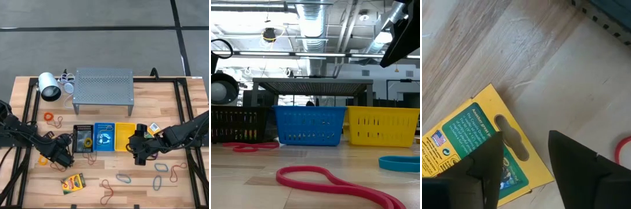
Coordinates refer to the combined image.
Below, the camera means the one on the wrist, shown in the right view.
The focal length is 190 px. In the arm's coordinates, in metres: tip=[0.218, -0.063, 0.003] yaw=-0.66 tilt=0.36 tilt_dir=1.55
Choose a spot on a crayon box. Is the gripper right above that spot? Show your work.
Crayon box: pixel (466, 144)
Spot straight below the gripper: (529, 136)
Error right in the picture ~ -0.043 m
Error up in the picture ~ -0.008 m
Picture right, in the arm's axes = (cos(yaw), sin(yaw)) = (cos(-0.66), sin(-0.66)) = (0.790, -0.613)
Picture up, in the arm's axes = (-sin(yaw), cos(yaw)) = (0.613, 0.790)
Move = error right * picture right + error up * picture up = -0.043 * (0.790, -0.613) + (-0.008) * (0.613, 0.790) = (-0.039, 0.020) m
Target = tip + move = (0.218, -0.063) + (-0.039, 0.020) = (0.179, -0.043) m
Length of the move = sqrt((-0.039)**2 + 0.020**2) = 0.044 m
Lined up (within 0.02 m)? 0.044 >= 0.02, so no
